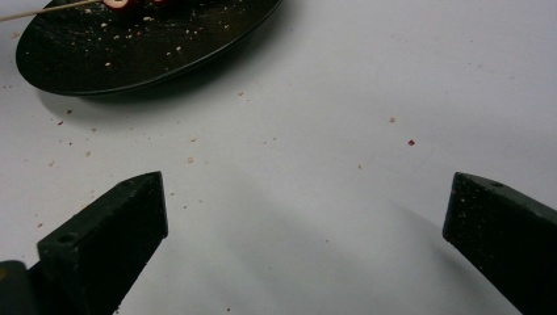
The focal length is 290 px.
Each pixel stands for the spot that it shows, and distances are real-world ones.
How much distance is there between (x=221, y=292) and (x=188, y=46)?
5.89 inches

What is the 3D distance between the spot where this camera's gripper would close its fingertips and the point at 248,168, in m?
0.034

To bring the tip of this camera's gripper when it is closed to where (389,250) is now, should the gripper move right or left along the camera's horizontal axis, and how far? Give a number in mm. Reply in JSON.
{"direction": "right", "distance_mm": 33}

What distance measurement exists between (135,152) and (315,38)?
131 millimetres

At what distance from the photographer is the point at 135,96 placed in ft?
0.607

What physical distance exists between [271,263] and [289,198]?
0.092 ft

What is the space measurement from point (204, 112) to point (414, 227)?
12.3 centimetres

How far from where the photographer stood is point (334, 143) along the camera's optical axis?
137 mm

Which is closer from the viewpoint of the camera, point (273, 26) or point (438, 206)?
point (438, 206)

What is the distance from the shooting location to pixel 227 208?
0.128 meters

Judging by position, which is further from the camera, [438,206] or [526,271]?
[438,206]

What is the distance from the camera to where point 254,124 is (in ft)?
0.504

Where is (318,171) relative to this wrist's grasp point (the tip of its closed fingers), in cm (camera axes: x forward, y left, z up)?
(1.8, -1.0, 0.0)

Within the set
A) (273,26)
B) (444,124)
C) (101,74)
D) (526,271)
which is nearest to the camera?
(526,271)

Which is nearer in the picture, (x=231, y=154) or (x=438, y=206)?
(x=438, y=206)

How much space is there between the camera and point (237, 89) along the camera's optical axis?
0.171 m

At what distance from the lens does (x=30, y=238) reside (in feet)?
0.449

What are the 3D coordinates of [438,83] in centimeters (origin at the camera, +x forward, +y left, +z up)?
(14.7, -8.3, 3.8)

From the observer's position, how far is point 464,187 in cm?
7.6

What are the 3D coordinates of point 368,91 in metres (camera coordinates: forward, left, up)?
(0.153, -0.049, 0.035)

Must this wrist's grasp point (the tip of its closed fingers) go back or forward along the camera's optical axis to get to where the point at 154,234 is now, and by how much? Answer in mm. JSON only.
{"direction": "back", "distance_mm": 33}

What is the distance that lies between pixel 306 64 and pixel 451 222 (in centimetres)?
12.3

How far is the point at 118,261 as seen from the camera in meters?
0.065

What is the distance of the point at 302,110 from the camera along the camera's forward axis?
15.3 cm

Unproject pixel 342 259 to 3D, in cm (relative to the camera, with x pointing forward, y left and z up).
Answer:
(10.7, -2.4, -3.8)

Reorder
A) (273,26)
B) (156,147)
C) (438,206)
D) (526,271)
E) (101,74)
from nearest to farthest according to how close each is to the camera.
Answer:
1. (526,271)
2. (438,206)
3. (156,147)
4. (101,74)
5. (273,26)
